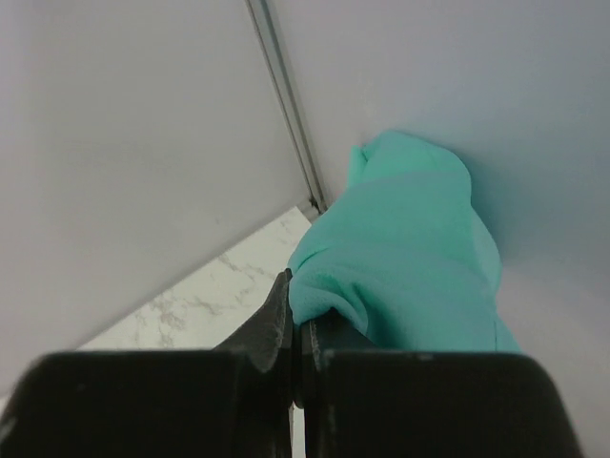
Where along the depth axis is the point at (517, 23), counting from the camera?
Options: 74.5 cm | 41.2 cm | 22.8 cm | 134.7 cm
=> 22.8 cm
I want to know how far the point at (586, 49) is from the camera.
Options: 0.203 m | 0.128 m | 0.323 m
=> 0.203 m
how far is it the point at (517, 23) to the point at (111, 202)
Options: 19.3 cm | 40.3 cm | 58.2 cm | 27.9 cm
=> 58.2 cm
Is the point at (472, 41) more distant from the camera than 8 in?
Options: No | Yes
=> Yes
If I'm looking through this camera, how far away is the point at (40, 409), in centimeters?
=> 3.1 cm.
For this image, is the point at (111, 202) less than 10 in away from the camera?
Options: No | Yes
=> No
